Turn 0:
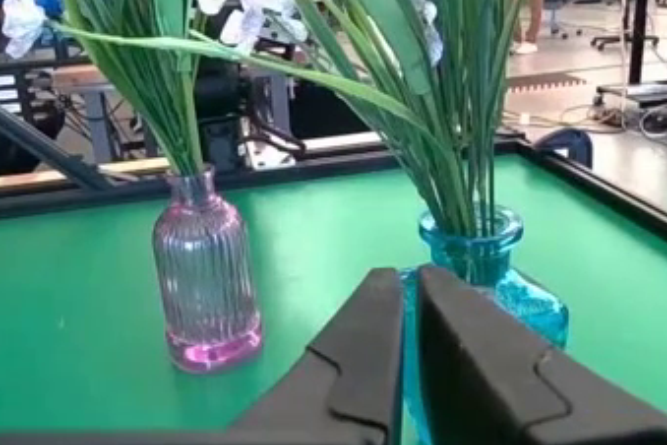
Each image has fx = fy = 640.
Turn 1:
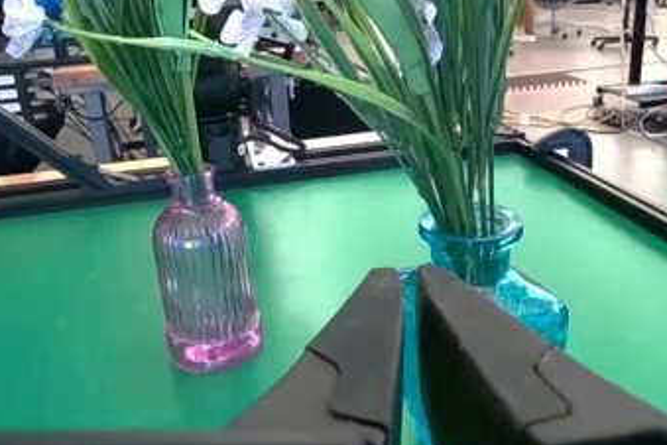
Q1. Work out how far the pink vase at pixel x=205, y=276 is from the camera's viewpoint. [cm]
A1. The camera is 37.5 cm from the pink vase at pixel x=205, y=276.

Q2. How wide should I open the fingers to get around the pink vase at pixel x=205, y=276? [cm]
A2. Just about 5.6 cm.

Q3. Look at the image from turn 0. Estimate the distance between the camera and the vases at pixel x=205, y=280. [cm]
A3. 37.7 cm or so.

